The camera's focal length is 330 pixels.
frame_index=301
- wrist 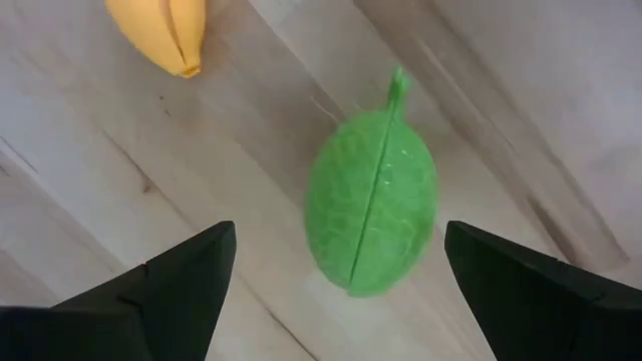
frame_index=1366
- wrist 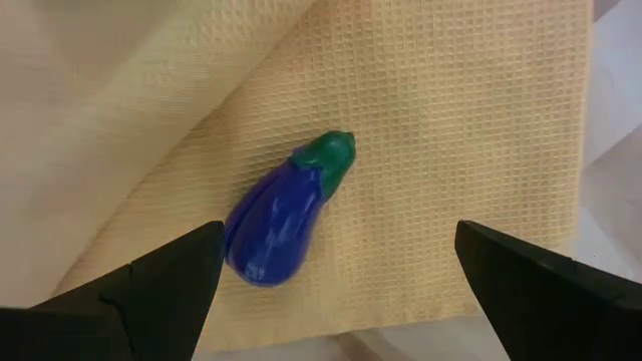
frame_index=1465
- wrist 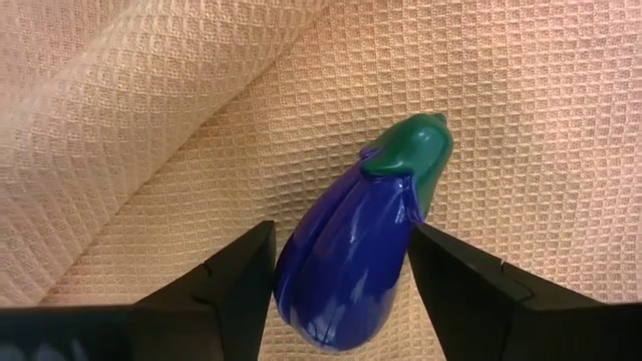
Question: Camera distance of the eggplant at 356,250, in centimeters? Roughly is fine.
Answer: 8 centimeters

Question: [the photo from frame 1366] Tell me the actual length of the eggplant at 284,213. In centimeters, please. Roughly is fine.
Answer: 6 centimeters

